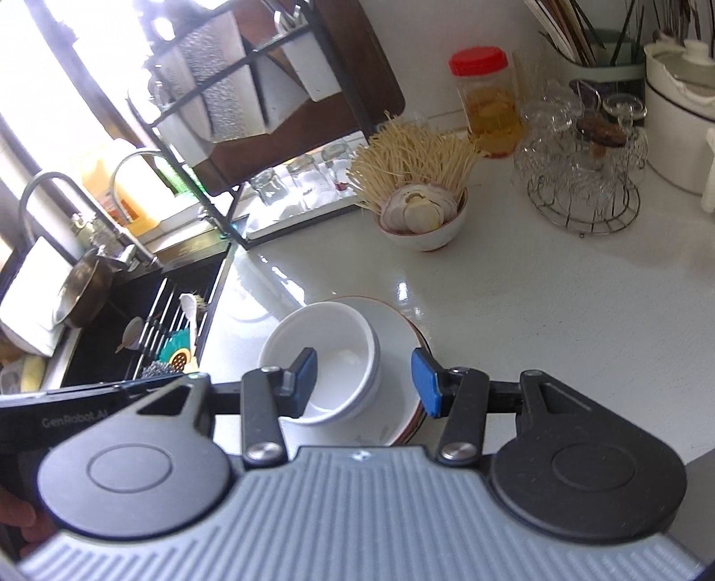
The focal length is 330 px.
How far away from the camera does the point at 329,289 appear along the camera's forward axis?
1.466 ft

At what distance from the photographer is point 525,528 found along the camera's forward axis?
1.36 inches

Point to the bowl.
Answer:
(322, 358)

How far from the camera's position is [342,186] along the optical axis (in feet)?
1.763

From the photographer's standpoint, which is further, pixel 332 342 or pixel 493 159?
pixel 493 159

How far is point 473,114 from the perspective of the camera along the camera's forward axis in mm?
456

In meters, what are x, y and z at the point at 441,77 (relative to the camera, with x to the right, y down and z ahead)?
(0.134, -0.335, 0.478)

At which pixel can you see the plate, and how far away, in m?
(398, 340), 0.308 m

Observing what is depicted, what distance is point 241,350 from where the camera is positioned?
0.439m

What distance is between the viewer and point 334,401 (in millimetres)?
315

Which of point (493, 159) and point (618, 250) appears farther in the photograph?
point (493, 159)

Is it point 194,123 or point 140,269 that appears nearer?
point 194,123

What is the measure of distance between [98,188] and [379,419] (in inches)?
34.37

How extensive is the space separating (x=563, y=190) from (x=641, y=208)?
0.124m

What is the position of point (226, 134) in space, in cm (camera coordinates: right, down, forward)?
(-19.9, -20.5, 42.3)

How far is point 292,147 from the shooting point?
51.8 centimetres

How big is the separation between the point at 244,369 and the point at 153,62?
1.466ft

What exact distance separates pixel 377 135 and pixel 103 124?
0.802 m

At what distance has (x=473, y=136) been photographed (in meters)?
0.490
